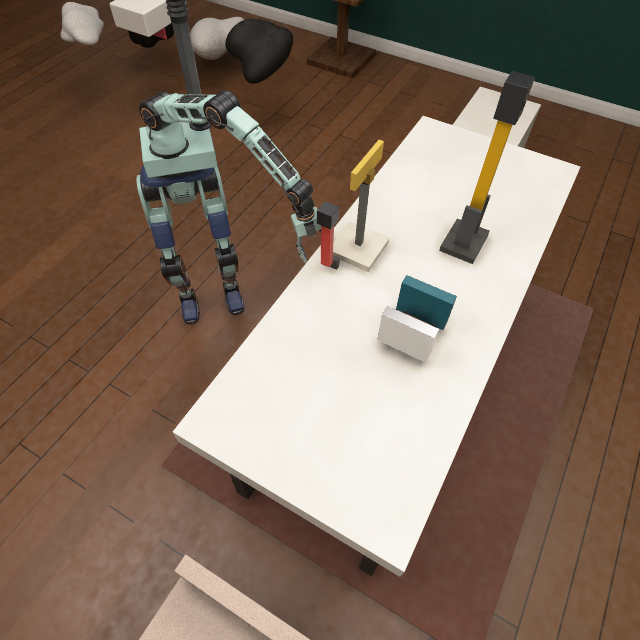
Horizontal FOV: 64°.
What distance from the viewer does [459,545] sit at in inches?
83.08

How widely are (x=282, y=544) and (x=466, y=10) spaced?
13.309 ft

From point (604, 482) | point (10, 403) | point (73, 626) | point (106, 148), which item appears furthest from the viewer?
point (106, 148)

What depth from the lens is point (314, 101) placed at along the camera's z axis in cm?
401.0

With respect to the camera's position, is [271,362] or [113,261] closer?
[271,362]

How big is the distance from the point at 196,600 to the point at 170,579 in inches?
24.42

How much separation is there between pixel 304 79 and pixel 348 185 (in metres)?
1.357

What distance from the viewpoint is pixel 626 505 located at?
2.226 meters

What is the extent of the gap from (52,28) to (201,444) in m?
4.836

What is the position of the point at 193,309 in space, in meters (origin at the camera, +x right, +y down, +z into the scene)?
(-0.685, -0.057, 2.749)

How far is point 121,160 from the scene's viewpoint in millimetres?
3564

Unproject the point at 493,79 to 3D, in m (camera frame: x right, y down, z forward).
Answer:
(1.419, -1.966, 4.149)

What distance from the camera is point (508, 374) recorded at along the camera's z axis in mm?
2583

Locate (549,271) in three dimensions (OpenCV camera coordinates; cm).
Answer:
(136.0, -28.7, 300.7)

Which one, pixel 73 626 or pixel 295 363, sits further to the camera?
pixel 73 626

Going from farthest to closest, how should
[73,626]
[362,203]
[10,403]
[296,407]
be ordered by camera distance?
[10,403] > [73,626] > [362,203] > [296,407]

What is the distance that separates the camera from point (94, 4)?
493.5 cm

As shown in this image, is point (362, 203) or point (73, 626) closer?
point (362, 203)

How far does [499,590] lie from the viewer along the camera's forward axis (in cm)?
201.5

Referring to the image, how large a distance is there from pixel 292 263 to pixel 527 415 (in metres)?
1.524

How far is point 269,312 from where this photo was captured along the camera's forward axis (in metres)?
1.823

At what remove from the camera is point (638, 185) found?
346.4cm

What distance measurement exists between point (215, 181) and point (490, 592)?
6.617 ft
